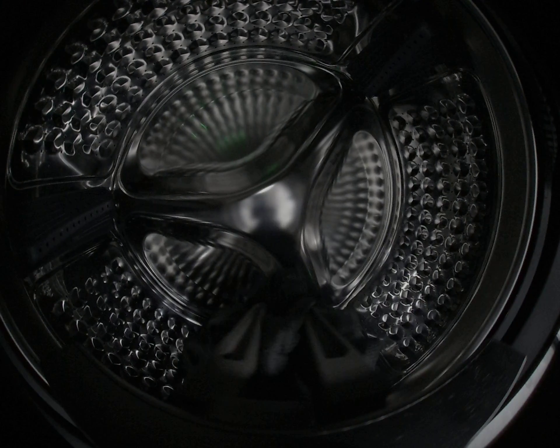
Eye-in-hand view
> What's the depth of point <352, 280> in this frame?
It's roughly 27.8 centimeters from the lens.
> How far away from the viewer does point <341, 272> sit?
The depth is 27.7 centimeters.
